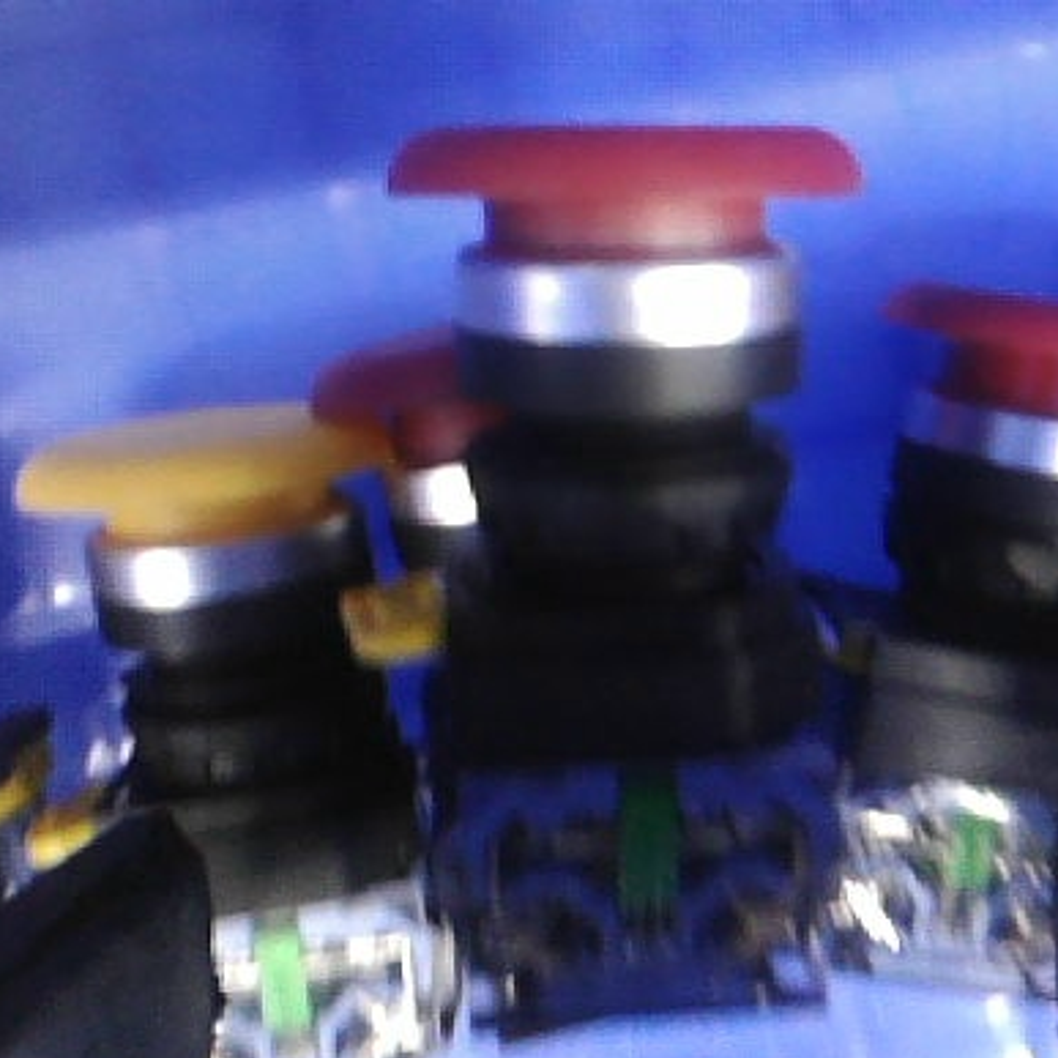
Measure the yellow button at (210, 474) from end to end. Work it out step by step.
Actual span ≈ 3.7 cm
Opposite edges: (17, 496), (387, 455)
Span in the image = √((387 − 17)² + (496 − 455)²) = 372 px
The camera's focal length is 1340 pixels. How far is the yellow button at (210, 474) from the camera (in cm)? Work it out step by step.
Depth = focal length × actual span ÷ span in the image = 1340 × 3.7 ÷ 372 = 13.3 cm
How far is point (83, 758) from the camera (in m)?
0.174
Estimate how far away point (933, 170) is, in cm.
16.9
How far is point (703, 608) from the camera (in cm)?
11.2
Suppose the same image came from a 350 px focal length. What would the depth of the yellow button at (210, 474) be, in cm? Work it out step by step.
Depth = focal length × actual span ÷ span in the image = 350 × 3.7 ÷ 372 = 3.5 cm
